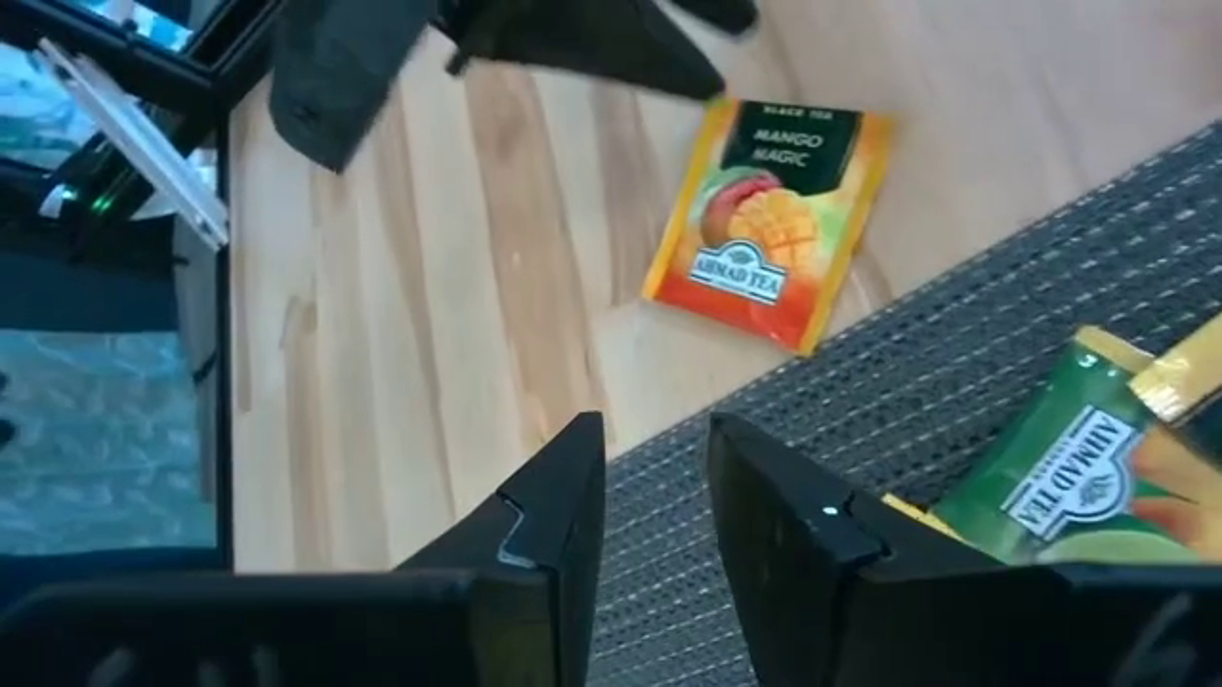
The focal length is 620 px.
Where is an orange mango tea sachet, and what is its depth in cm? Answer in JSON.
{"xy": [764, 218], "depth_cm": 20.0}
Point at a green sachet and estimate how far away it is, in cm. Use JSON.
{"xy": [1068, 468], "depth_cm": 14.3}
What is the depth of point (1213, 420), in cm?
13.1
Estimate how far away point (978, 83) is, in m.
0.174
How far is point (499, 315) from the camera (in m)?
0.267
